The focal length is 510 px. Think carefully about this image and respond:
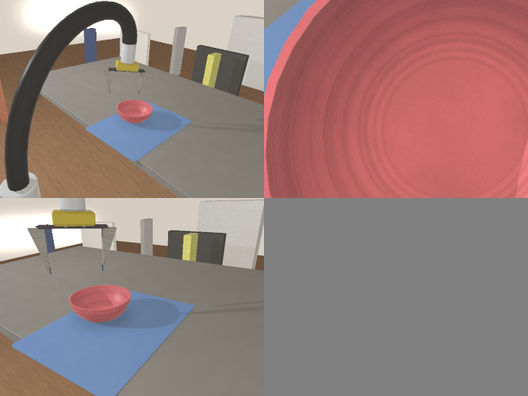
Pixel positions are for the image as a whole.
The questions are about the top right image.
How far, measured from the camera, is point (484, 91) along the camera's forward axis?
0.214 metres

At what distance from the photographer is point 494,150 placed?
0.218m

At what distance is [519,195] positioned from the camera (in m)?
0.219

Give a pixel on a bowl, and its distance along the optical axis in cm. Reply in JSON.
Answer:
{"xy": [481, 127], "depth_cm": 21.6}

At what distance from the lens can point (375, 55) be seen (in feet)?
0.665

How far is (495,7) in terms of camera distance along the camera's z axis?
0.652 ft
